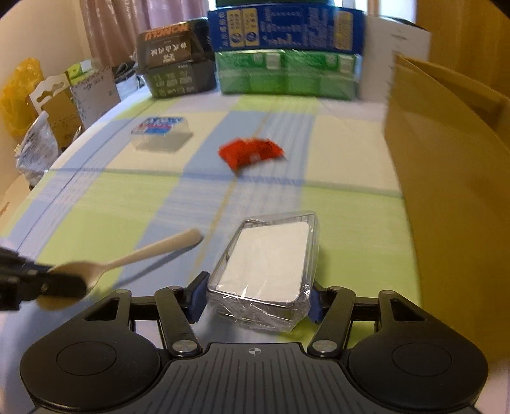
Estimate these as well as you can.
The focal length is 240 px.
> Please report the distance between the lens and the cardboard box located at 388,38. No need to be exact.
0.27 m
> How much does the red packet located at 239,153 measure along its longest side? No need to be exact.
0.06 m
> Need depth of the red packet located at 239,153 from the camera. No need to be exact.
0.25 m
